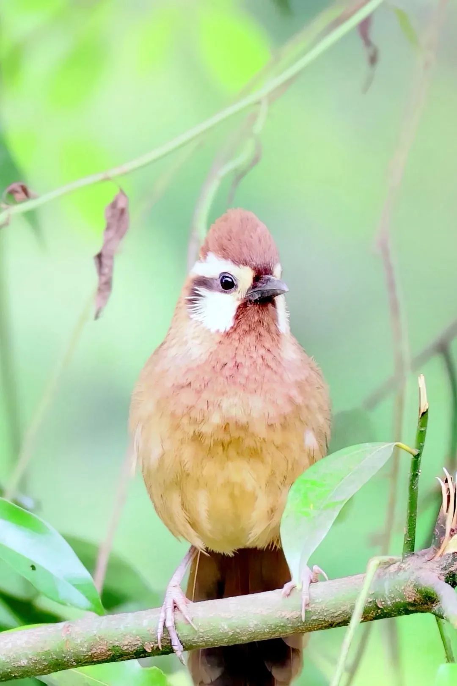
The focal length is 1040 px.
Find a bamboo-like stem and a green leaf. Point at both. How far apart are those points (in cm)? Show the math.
Bamboo-like stem: at (417, 471), depth ≈ 41.0 cm
Green leaf: at (326, 498), depth ≈ 41.3 cm
Difference across the image ≈ 3.7 cm
Depth difference = 41.3 - 41.0 = 0.3 cm
Distance = sqrt(difference across the image^2 + depth difference^2) = sqrt(3.7^2 + 0.3^2) = 3.7 cm
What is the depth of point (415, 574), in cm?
42.4
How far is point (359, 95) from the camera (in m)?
0.612
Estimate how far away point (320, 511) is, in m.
0.409
